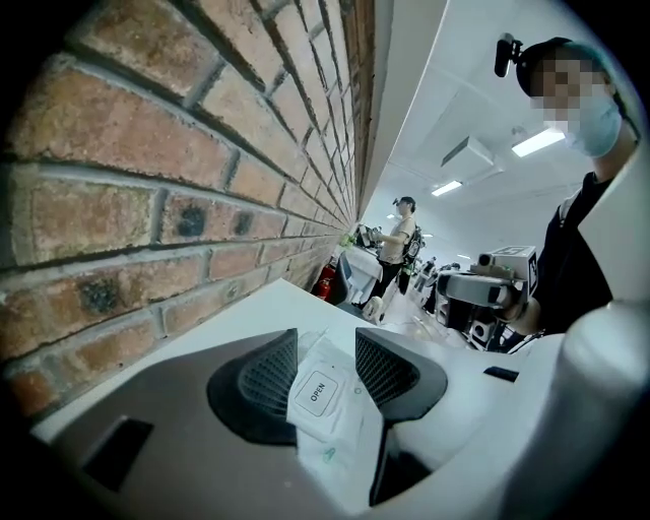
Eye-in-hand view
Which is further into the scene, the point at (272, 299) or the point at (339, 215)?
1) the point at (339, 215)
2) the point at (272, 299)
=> 1) the point at (339, 215)
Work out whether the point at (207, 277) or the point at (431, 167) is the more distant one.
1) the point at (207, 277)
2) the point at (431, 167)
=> 2) the point at (431, 167)
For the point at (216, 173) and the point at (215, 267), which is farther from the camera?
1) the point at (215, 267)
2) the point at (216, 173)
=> 1) the point at (215, 267)
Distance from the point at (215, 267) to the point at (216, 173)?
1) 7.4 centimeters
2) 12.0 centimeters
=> 2) 12.0 centimeters
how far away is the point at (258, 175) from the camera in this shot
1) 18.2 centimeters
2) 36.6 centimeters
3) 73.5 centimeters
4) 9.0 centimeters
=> 1) 18.2 centimeters
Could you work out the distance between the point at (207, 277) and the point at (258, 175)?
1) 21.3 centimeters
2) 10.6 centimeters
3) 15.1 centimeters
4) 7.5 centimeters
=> 3) 15.1 centimeters
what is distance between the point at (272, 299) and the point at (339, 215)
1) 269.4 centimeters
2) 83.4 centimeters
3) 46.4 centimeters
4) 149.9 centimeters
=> 2) 83.4 centimeters
